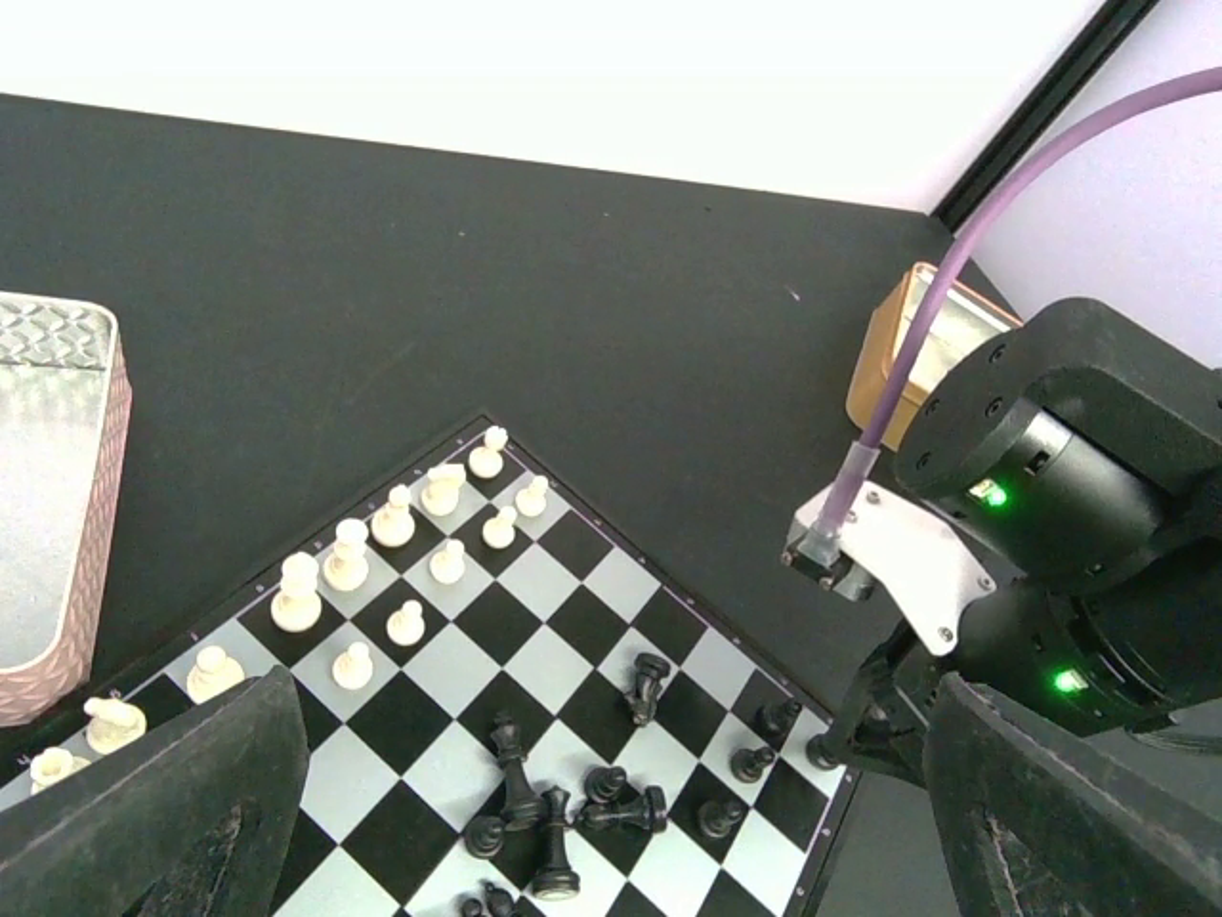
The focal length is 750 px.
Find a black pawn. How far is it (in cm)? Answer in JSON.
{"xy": [524, 810], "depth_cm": 29.0}
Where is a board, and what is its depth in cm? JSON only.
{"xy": [537, 639], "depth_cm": 35.1}
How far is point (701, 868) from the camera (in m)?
0.317
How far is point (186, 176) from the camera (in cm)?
46.8
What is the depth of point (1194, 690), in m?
0.212
